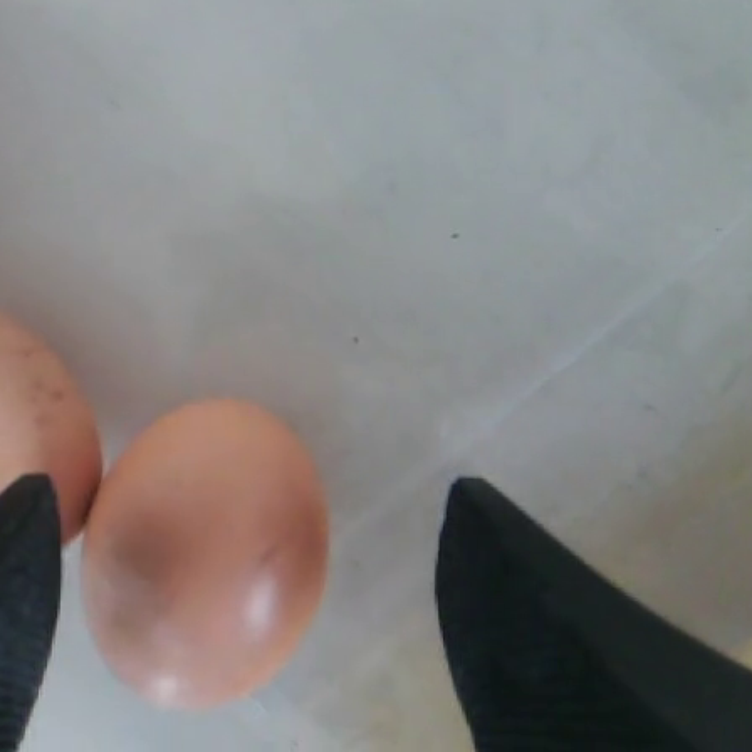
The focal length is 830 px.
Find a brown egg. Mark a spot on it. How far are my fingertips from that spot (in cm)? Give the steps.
Where the fingertips would meet: at (255, 535), depth: about 12.0 cm
Brown egg: at (207, 529), depth: about 12.8 cm
Ahead = object depth - fingertip depth = 12.8 - 12.0 = 0.8 cm
Right of the fingertips: about -0.7 cm
Down from the fingertips: about 0.1 cm
Total distance = sqrt(ahead^2 + right^2 + down^2) = sqrt(0.8^2 + (-0.7)^2 + 0.1^2) = 1.1 cm
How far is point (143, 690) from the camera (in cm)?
13.4
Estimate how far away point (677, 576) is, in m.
0.16
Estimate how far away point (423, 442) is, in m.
0.16
